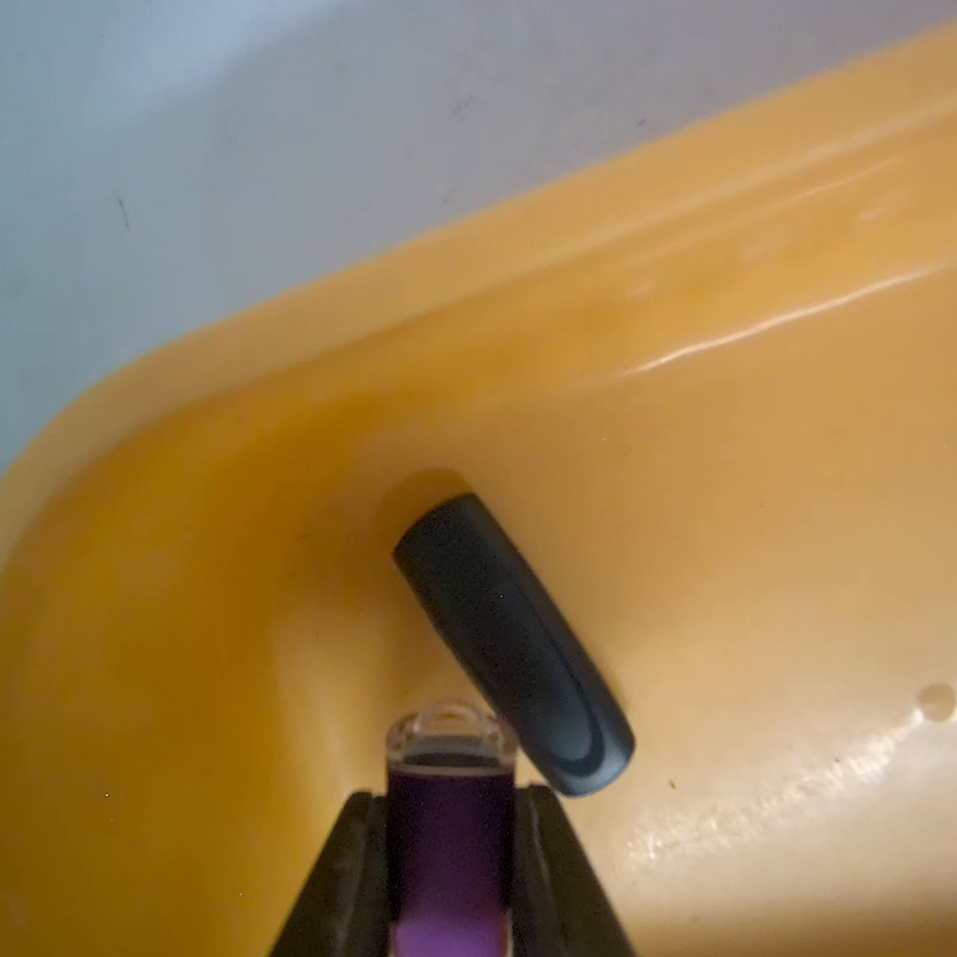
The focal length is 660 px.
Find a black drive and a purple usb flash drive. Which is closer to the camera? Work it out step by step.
Black drive: pixel (508, 644), depth ≈ 11.5 cm
Purple usb flash drive: pixel (450, 844), depth ≈ 8.0 cm
Compare the depths: 8.0 < 11.5
Answer: purple usb flash drive
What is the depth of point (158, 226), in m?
0.124
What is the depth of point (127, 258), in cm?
12.7
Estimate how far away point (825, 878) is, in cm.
11.6
